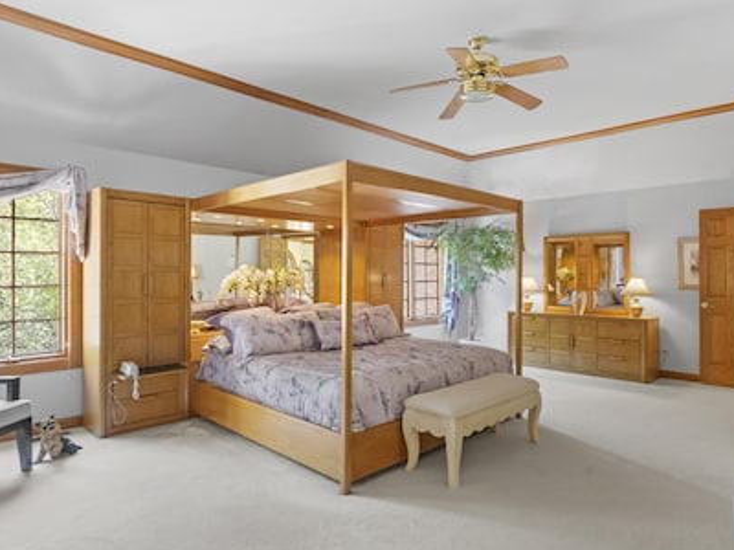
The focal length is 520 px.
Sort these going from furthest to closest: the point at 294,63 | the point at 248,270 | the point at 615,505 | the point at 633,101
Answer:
the point at 248,270, the point at 633,101, the point at 294,63, the point at 615,505

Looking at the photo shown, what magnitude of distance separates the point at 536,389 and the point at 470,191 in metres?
1.63

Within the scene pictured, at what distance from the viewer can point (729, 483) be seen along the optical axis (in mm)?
3093

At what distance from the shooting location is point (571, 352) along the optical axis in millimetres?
6558

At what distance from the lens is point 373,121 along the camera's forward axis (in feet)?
17.7

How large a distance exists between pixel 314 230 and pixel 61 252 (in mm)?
2510

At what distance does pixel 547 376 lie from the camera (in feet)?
20.9

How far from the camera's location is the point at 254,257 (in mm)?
5708

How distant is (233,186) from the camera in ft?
18.5

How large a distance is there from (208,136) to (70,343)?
7.10 feet

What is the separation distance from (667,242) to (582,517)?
4553 mm

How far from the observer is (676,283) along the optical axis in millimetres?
6109

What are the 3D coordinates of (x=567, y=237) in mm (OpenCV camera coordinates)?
(2769, -522, 6950)

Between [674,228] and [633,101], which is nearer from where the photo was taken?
[633,101]

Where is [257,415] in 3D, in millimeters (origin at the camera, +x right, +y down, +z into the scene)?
(-796, 1039, 4010)

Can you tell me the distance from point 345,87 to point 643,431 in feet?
12.5

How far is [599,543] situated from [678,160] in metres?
4.74

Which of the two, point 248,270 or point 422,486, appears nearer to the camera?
point 422,486

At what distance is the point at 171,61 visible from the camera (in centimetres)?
397

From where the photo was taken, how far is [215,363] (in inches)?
184

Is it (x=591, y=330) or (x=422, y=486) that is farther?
(x=591, y=330)

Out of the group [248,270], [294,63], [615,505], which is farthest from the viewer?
[248,270]

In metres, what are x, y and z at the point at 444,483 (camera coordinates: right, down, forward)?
(0.50, 1.31, 3.31)
